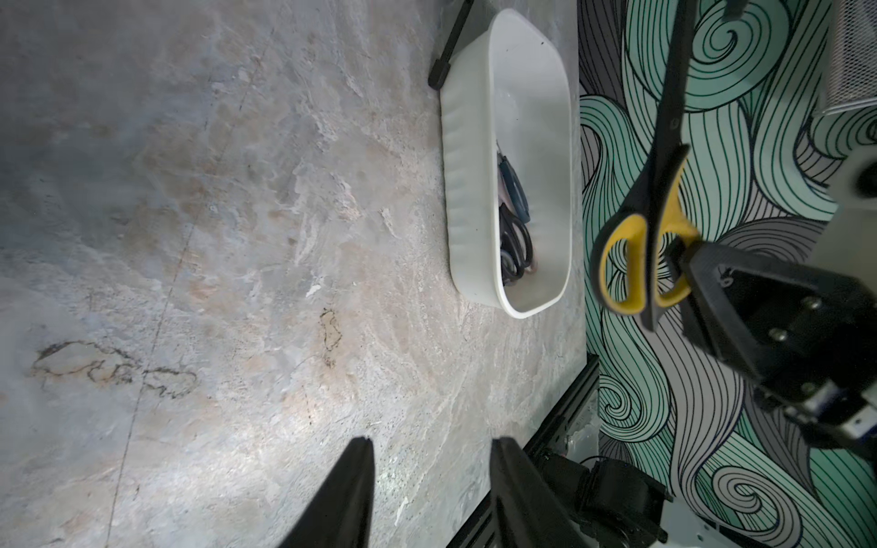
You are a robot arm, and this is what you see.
Operator: Lateral shift needed to align the end effector with the yellow-black scissors?
Robot: Looks like 0.126 metres to the right.
Operator: How far does the hand have to reach forward to get level with the yellow-black scissors?
Robot: Approximately 0.112 metres.
Operator: How far do you have to raise or lower the gripper, in its own frame, to point straight at the yellow-black scissors?
Robot: Looks like 0.038 metres up.
